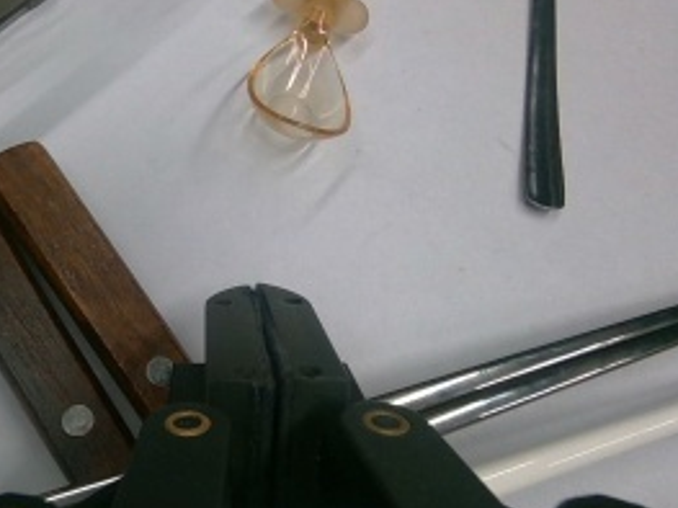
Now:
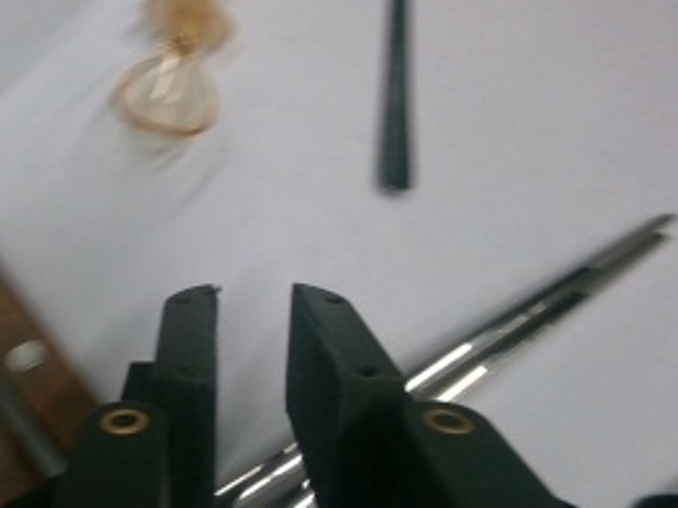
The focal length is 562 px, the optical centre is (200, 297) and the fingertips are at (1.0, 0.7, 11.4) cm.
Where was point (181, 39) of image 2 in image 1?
[318, 27]
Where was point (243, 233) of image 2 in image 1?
[379, 245]
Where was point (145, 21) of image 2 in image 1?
[270, 5]
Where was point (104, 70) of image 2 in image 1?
[226, 57]
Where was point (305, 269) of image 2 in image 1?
[446, 288]
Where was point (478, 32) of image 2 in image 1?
[629, 32]
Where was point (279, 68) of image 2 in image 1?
[414, 63]
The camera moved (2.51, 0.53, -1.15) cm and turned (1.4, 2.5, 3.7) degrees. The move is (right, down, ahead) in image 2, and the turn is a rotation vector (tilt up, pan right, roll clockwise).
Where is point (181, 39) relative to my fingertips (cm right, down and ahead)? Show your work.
Match in image 1: (318, 27)
Lens distortion: small
Corrected for the turn = (318, 27) rotated by (-1.4, -2.5, -3.7) degrees = (275, 40)
Disparity in x = 275 - 181 = 94 px
Pixels from centre = 275 - 200 = 75 px
Depth = (focal length * move right - pixels from centre * move ahead) / disparity = (562 * 2.51 - 75 * (-1.15)) / 94 = (1410.62 - (-86.25)) / 94 = 1496.87 / 94 = 15.9 cm
Right of the camera = (x - centre x) * depth / focal length = (181 - 200) * 15.9 / 562 = -0.5 cm
Down from the camera = (y - centre y) * depth / focal length = (39 - 297) * 15.9 / 562 = -7.3 cm
From the fingertips = (right, down, depth) - fingertips = (-0.5, -7.3, 15.9) - (1.0, 0.7, 11.4) = (-1.5, -8.0, 4.5) cm
Between the fingers? no
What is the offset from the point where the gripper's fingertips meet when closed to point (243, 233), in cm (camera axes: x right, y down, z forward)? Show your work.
Match in image 1: (379, 245)
Lens distortion: small
Corrected for the turn = (379, 245) rotated by (-1.4, -2.5, -3.7) degrees = (349, 249)
Disparity in x = 349 - 243 = 106 px
Pixels from centre = 349 - 200 = 149 px
Depth = (focal length * move right - pixels from centre * move ahead) / disparity = (562 * 2.51 - 149 * (-1.15)) / 106 = (1410.62 - (-171.35)) / 106 = 1581.97 / 106 = 14.9 cm
Right of the camera = (x - centre x) * depth / focal length = (243 - 200) * 14.9 / 562 = 1.1 cm
Down from the camera = (y - centre y) * depth / focal length = (233 - 297) * 14.9 / 562 = -1.7 cm
From the fingertips = (right, down, depth) - fingertips = (1.1, -1.7, 14.9) - (1.0, 0.7, 11.4) = (0.1, -2.4, 3.5) cm
Between the fingers? no
